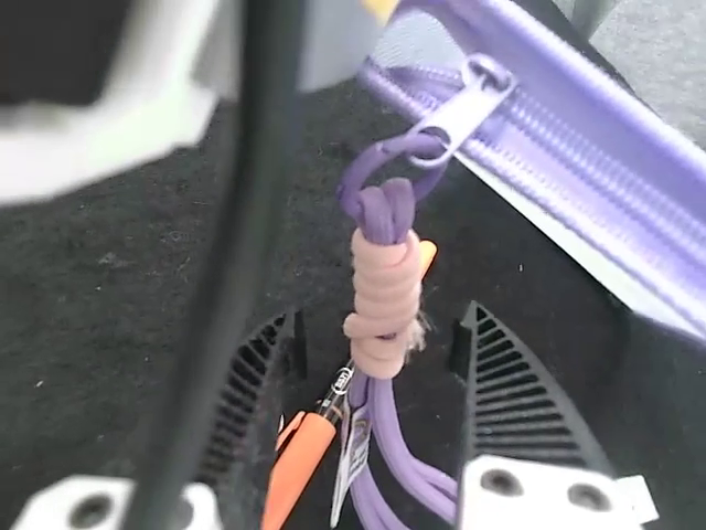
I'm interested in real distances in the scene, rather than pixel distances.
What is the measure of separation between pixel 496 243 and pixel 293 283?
0.358 feet

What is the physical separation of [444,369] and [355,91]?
158mm

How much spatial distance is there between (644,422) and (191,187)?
0.723ft

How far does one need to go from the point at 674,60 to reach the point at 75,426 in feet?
1.55

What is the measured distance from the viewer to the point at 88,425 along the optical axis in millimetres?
148

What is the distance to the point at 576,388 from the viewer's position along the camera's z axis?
21.8cm

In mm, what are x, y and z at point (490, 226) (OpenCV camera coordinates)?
(65, -20, 251)

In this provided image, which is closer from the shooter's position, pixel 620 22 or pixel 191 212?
pixel 191 212

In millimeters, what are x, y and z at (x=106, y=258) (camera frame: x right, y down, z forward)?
(-89, -2, 175)

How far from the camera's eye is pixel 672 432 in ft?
0.73

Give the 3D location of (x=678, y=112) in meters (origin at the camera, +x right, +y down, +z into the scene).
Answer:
(0.258, -0.125, 0.406)

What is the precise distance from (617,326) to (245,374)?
7.97 inches

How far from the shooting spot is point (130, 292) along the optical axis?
17.2cm

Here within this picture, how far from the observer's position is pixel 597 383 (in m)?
0.22

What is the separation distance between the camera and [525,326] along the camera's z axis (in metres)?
0.23

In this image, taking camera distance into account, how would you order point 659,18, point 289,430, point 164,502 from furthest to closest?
point 659,18, point 289,430, point 164,502

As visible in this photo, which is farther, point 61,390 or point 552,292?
point 552,292

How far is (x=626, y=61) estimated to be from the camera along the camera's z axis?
1.405ft

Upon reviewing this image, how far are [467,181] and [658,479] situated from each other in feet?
0.53

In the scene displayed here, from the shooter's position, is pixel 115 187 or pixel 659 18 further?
pixel 659 18

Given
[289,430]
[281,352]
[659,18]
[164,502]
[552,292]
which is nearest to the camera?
[164,502]

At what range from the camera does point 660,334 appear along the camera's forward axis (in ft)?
0.83

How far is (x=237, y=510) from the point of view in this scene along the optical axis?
0.09 meters
